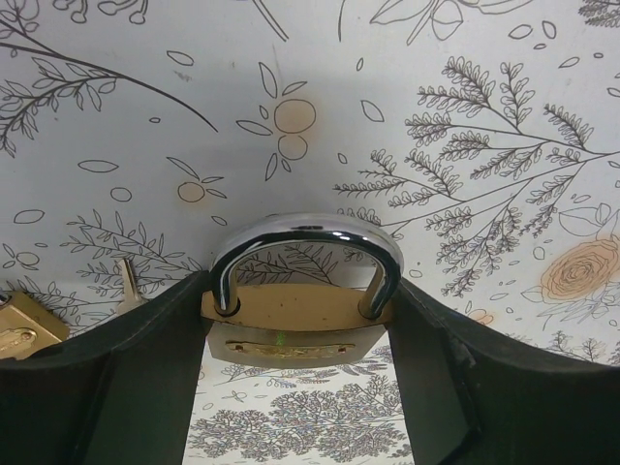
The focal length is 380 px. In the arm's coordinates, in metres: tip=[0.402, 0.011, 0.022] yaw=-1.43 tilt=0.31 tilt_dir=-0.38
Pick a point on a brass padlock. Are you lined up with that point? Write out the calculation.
Brass padlock: pixel (29, 328)
Going straight down, the gripper lands at: (298, 281)
Gap right in the picture ~ -0.102 m
Gap up in the picture ~ -0.007 m
Picture right, in the arm's axes = (cos(yaw), sin(yaw)) = (cos(-1.43), sin(-1.43)) = (0.140, -0.990)
Picture up, in the arm's axes = (-sin(yaw), cos(yaw)) = (0.990, 0.140)
Move = gap right * picture right + gap up * picture up = -0.102 * (0.140, -0.990) + (-0.007) * (0.990, 0.140) = (-0.021, 0.100) m
Goal = tip + move = (0.402, 0.011) + (-0.021, 0.100) = (0.381, 0.111) m
Distance to move = sqrt((-0.021)**2 + 0.100**2) = 0.102 m
Lined up (within 0.02 m)? 0.102 >= 0.02, so no
